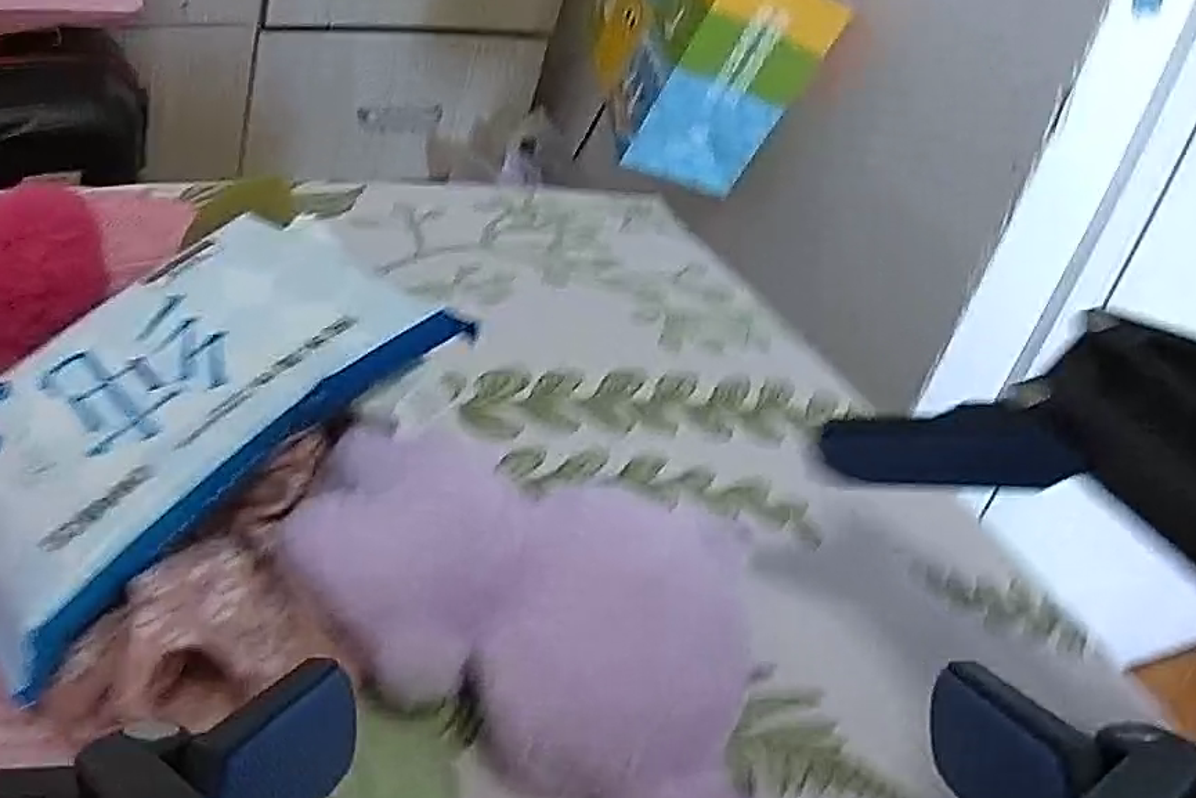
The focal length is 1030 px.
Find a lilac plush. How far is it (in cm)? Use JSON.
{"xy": [595, 613], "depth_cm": 19.9}
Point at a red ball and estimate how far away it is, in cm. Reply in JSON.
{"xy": [11, 268], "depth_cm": 23.6}
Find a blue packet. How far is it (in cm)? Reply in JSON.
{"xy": [50, 487], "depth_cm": 18.4}
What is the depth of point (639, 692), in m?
0.193
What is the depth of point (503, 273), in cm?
37.1
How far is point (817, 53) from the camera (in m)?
0.732
